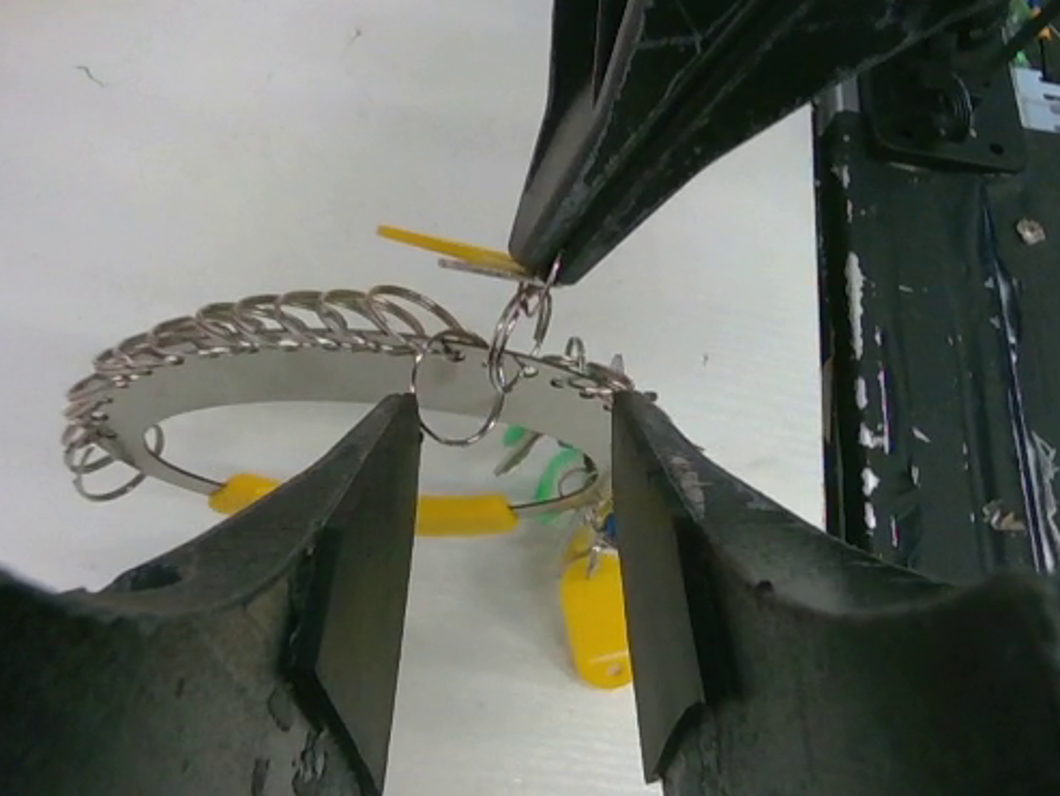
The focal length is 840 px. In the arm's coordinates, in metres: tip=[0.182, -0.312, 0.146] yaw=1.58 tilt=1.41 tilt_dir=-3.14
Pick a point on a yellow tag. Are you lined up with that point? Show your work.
Yellow tag: pixel (591, 593)
Where the gripper would land if lowered vertically: (494, 575)
Gap right in the picture ≈ 0.028 m
Gap up in the picture ≈ -0.008 m
Picture right, in the arm's axes = (cos(yaw), sin(yaw)) = (cos(1.58), sin(1.58)) = (-0.009, 1.000)
Picture up, in the arm's axes = (-sin(yaw), cos(yaw)) = (-1.000, -0.009)
Move = gap right × picture right + gap up × picture up = 0.028 × (-0.009, 1.000) + (-0.008) × (-1.000, -0.009) = (0.008, 0.028) m
Target = tip + move = (0.182, -0.312) + (0.008, 0.028) = (0.190, -0.284) m
Length of the move = √(0.008² + 0.028²) = 0.029 m
Lined up (within 0.02 m)? 0.029 ≥ 0.02, so no
